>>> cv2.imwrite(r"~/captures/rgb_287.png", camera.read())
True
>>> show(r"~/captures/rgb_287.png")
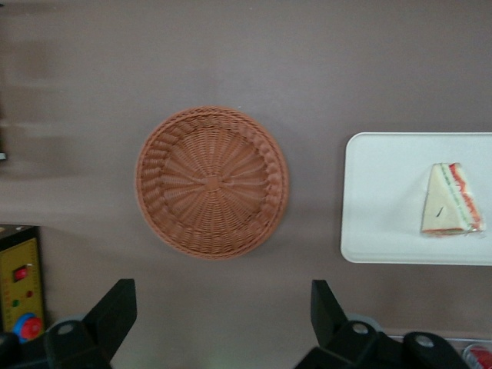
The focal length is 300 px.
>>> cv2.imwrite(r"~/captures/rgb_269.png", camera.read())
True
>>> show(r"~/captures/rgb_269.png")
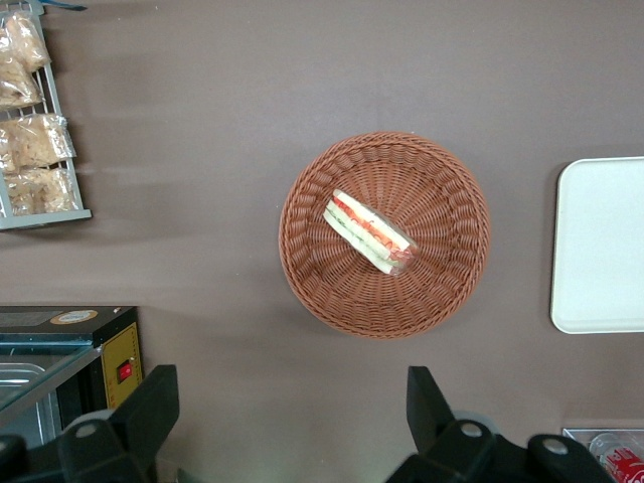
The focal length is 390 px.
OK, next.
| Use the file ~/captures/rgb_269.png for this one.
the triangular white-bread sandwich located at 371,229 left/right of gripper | right |
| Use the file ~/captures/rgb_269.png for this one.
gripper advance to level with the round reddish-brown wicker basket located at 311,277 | 419 mm |
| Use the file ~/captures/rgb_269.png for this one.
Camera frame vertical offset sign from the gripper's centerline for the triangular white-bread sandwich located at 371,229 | up |
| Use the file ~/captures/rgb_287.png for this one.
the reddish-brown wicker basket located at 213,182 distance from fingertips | 446 mm |
